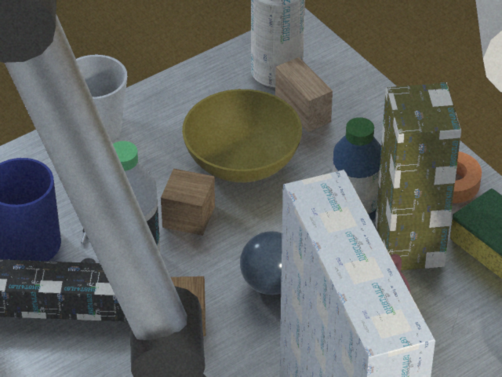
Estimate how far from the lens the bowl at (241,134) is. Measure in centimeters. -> 190
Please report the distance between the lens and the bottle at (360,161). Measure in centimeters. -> 174
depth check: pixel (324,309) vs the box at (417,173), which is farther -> box at (417,173)
